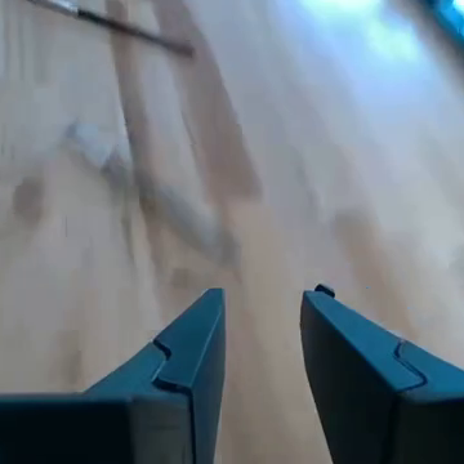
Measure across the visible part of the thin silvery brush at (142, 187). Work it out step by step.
True size ≈ 14.4 cm
Edge pixels: (67, 130), (235, 258)
Size in the image = sqrt((235 - 67)^2 + (258 - 130)^2) = 211 px
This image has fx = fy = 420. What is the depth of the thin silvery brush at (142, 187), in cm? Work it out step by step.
Distance from the camera = focal length * true size / size in the image = 420 * 14.4 / 211 = 28.7 cm
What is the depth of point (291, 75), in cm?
38.3
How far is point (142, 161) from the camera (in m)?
0.286
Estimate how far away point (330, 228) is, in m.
0.295
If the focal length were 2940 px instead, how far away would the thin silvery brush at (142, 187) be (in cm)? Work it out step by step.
Distance from the camera = focal length * true size / size in the image = 2940 * 14.4 / 211 = 200.6 cm
